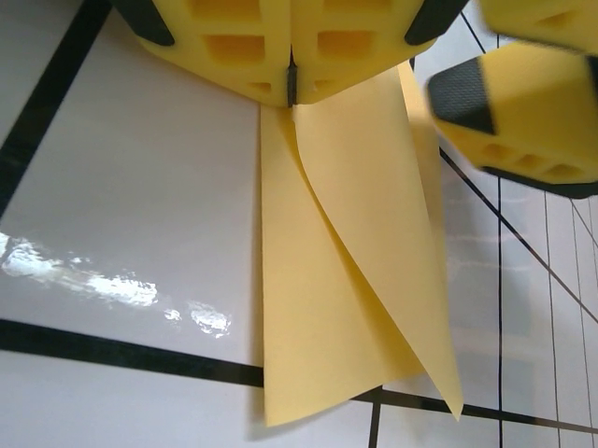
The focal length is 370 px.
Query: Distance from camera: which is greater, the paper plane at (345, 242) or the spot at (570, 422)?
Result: The spot at (570, 422) is further.
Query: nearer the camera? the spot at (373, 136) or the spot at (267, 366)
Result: The nearer one is the spot at (267, 366).
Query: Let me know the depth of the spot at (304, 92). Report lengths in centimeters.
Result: Roughly 8.1 centimetres.
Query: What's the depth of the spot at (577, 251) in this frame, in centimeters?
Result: Around 35.2 centimetres.
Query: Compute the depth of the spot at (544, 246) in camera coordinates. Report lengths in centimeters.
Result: Estimated at 26.4 centimetres.
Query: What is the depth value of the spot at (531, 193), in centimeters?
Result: About 25.8 centimetres.
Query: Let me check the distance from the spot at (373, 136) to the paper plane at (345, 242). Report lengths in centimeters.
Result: Somewhere around 3.4 centimetres.
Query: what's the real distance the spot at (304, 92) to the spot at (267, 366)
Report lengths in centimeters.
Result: I get 6.0 centimetres.
